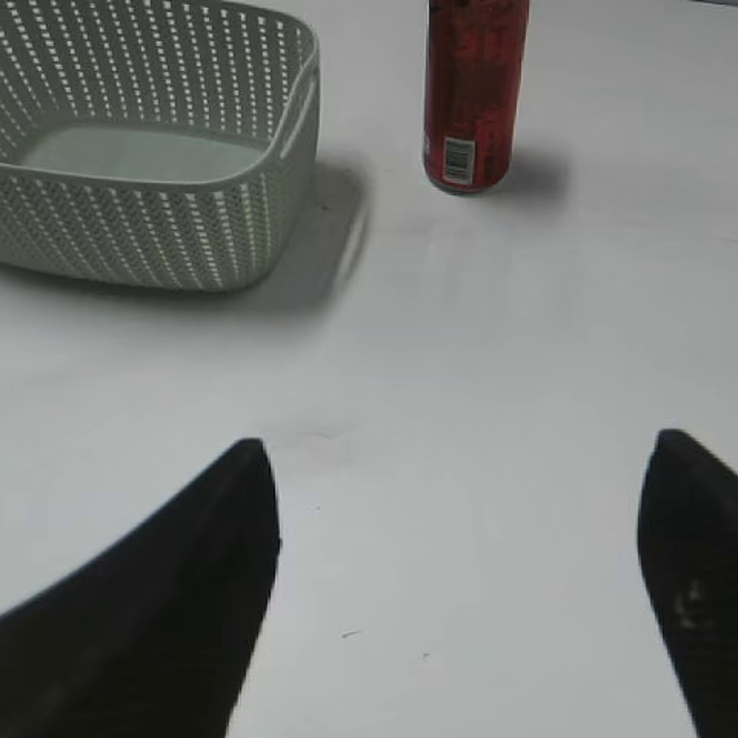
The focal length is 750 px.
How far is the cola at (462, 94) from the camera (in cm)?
42.4
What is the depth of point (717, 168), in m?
0.492
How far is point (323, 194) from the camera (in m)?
0.459
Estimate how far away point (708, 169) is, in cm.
49.0
